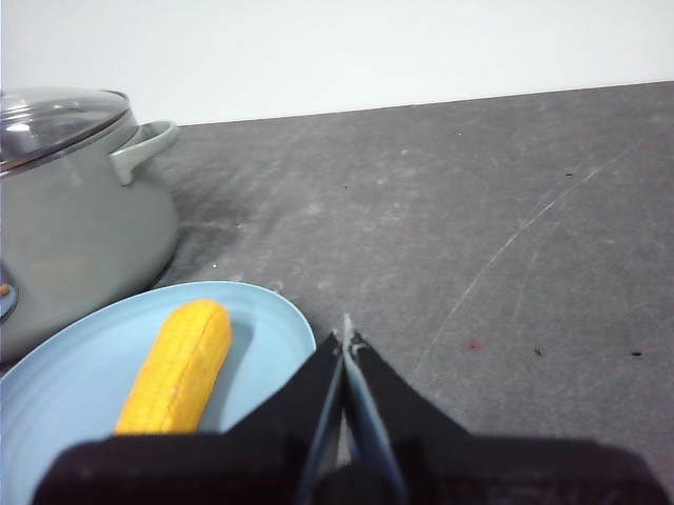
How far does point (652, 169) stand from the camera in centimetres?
44.0

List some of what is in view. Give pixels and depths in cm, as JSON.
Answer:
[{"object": "plate", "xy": [63, 368], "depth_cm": 31.4}, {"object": "steamer", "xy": [75, 226], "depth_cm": 31.7}, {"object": "corn", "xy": [181, 364], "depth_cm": 26.2}]

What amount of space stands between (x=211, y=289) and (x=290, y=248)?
95 mm

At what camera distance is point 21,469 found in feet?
0.845

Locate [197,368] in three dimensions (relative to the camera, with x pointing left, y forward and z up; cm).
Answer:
(8.3, 26.8, -6.6)

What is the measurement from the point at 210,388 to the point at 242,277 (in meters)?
0.133

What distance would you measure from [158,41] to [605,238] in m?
0.707

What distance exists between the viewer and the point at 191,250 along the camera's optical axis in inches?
17.68

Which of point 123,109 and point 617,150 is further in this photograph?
point 617,150

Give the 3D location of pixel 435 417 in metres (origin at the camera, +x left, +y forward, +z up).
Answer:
(-0.016, 0.085, -0.030)

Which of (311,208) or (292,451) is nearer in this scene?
(292,451)

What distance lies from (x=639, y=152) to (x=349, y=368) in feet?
1.596

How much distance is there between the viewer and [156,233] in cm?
38.1

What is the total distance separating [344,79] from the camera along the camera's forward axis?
0.731 m

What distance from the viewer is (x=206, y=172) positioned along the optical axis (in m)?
0.624

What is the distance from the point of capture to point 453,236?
39.9 cm

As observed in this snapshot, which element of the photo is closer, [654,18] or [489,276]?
[489,276]

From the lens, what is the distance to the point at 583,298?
0.312 m
